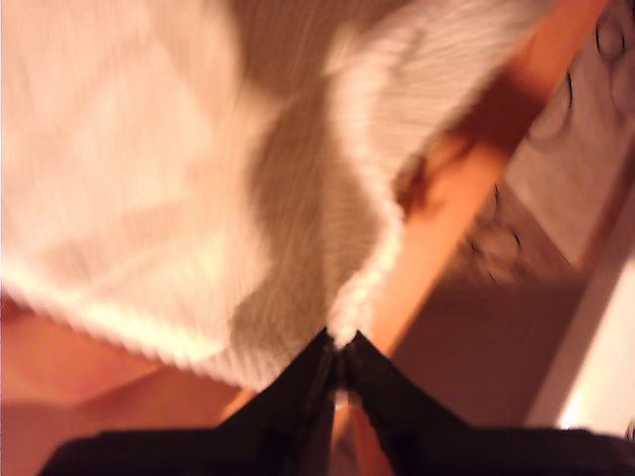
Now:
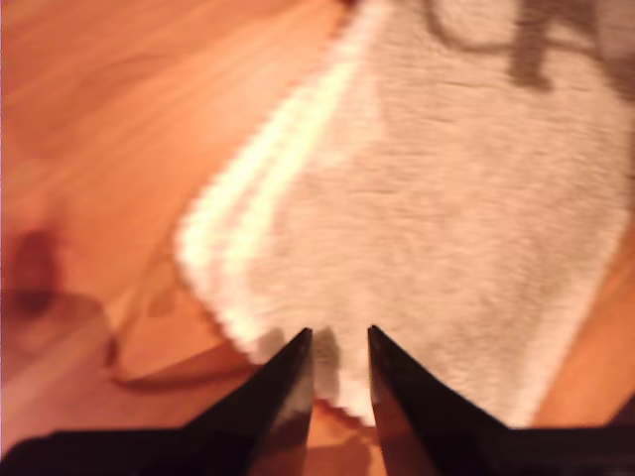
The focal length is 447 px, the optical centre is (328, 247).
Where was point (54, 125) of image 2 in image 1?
out of view
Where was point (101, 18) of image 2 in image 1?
out of view
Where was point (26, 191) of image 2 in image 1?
out of view
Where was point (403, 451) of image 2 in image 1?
on the gripper
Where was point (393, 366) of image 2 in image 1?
on the gripper
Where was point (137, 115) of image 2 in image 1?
out of view
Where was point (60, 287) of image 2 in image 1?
out of view
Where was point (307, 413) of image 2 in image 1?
on the gripper
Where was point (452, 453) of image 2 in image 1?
on the gripper
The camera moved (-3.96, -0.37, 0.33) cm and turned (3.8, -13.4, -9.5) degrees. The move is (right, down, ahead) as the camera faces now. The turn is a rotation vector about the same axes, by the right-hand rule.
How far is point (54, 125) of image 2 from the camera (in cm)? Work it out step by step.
Same point in image 1: out of view, so can't triangulate
Estimated depth ~ 14.6 cm
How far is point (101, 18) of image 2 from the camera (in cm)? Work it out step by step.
Same point in image 1: out of view, so can't triangulate
Estimated depth ~ 14.9 cm
